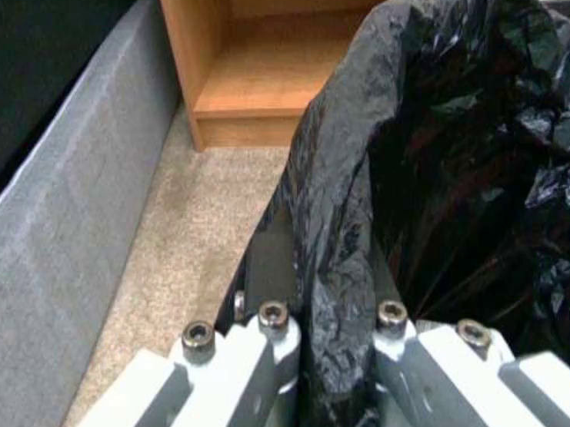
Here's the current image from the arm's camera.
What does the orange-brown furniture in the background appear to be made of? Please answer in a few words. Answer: Wood or wood-like laminate
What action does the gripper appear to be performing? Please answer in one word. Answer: Grasping
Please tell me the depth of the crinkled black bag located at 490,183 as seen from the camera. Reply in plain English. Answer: Roughly 0.194 metres.
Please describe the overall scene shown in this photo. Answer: A gripper with white and grey parts and visible metal screws holds the edge of a crinkled black plastic bag. Behind it are a beige carpeted floor and a piece of furniture with a wood-like finish. A grey panel runs along the left side.
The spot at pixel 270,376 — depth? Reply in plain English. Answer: Approximately 0.089 metres.
